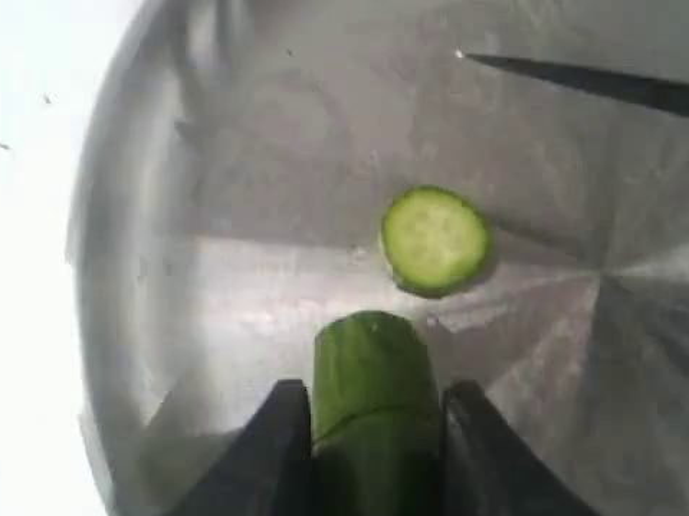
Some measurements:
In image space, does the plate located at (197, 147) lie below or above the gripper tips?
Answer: above
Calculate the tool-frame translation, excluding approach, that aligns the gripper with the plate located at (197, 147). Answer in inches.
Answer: 1.8 in to the left / 1.2 in up
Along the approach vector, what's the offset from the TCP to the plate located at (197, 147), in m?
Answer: 0.077 m
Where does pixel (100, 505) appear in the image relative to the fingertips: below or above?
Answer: below
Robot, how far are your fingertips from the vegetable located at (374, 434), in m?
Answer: 0.015 m
